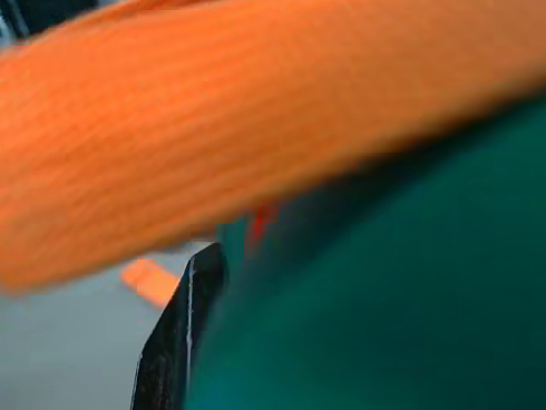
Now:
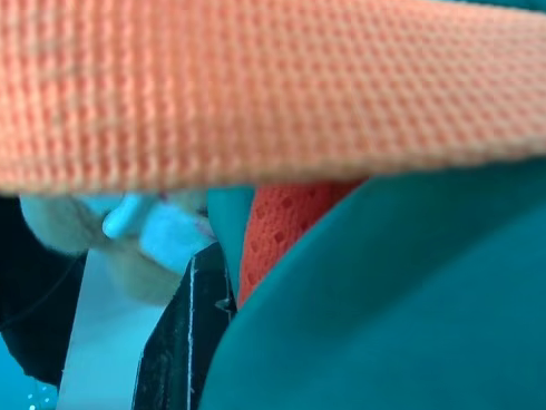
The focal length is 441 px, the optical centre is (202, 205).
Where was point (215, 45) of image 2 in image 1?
moved
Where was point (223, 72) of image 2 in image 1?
moved
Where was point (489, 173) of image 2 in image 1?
moved
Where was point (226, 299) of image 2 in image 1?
on the gripper
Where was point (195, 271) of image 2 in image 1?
on the gripper
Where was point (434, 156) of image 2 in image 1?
moved
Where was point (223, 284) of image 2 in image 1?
on the gripper
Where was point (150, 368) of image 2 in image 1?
on the gripper
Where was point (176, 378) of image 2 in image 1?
on the gripper
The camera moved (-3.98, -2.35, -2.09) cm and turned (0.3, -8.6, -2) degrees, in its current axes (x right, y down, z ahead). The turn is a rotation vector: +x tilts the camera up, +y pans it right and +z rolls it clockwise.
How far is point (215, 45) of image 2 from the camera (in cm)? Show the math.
Same point in image 1: it moved, so can't triangulate
Estimated depth ≈ 4.6 cm
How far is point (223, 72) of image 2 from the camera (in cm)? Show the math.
Same point in image 1: it moved, so can't triangulate
Estimated depth ≈ 4.6 cm
